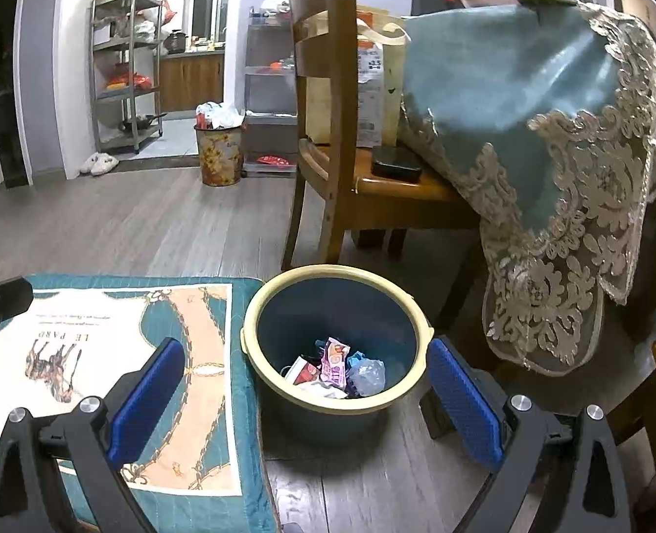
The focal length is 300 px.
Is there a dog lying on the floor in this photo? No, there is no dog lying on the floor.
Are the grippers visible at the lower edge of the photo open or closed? The visible grippers appear to be open.
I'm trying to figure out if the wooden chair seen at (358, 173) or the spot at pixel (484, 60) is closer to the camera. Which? the spot at pixel (484, 60)
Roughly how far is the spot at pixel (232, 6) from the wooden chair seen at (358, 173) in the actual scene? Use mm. 1387 mm
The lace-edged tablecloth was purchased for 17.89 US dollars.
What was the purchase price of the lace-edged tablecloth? The lace-edged tablecloth was purchased for 17.89 US dollars.
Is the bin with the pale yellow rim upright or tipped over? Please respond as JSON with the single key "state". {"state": "upright"}
